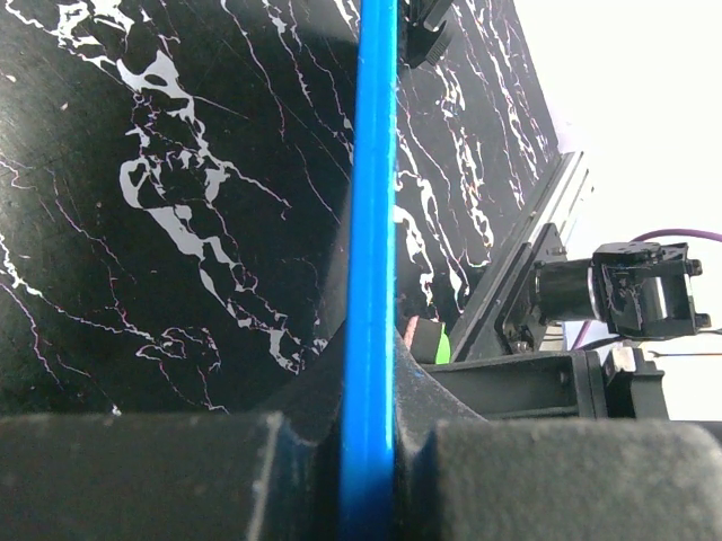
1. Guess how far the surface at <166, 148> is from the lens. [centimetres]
21.9 centimetres
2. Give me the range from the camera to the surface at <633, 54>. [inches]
23.1 inches
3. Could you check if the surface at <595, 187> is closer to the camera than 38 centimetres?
no
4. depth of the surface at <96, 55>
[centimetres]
20.1 centimetres
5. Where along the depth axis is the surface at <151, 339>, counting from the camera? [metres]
0.204 metres
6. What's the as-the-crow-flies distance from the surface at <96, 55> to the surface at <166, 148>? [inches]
1.7 inches
